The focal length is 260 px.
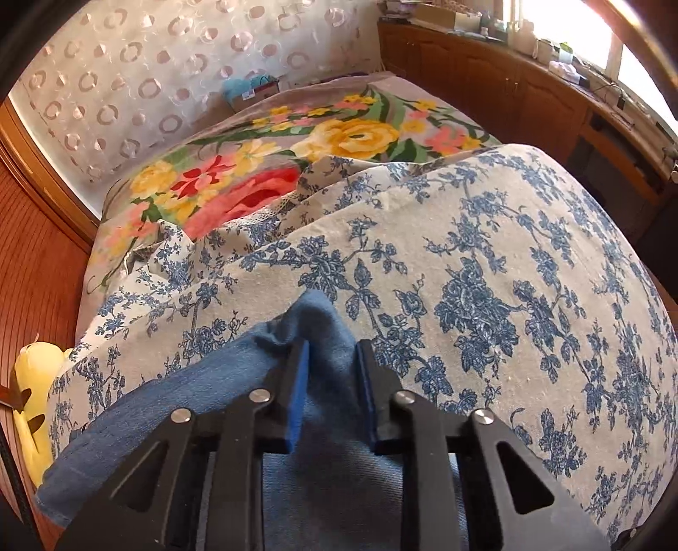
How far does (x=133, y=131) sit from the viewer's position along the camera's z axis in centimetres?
108.6

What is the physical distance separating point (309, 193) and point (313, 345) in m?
0.441

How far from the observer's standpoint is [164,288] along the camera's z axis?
44.4 centimetres

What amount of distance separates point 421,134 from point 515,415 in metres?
0.787

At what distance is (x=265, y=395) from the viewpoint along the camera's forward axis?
78 mm

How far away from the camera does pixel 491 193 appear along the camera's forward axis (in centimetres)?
18.0

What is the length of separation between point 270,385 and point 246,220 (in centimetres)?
50.1

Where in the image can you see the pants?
(178, 403)

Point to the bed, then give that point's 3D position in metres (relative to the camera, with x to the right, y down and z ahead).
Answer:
(487, 263), at (0.103, -0.014, 0.152)

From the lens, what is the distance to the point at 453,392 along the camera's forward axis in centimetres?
12.1

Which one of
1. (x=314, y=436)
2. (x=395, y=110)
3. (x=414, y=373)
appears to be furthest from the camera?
(x=395, y=110)

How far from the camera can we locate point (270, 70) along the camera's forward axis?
4.028ft

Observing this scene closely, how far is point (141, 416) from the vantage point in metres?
0.100

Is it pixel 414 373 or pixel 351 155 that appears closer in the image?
pixel 414 373

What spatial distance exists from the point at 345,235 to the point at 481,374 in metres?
0.124

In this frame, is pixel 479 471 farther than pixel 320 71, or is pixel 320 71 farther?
pixel 320 71

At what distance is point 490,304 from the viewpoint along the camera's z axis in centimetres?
13.9

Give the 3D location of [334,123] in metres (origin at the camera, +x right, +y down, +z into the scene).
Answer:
(0.005, -0.525, 0.745)

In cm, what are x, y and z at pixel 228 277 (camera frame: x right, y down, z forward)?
(-7.2, -0.5, 17.2)
